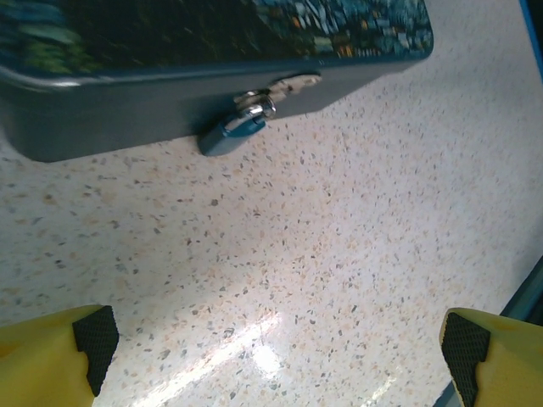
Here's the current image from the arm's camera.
Hey, is the hand aimed at the small blue metal padlock near (236, 131) to within about 1 in? Reply YES or NO. NO
What forward distance along the tool axis separates the fingertips from the small blue metal padlock near (236, 131)? 2.9 in
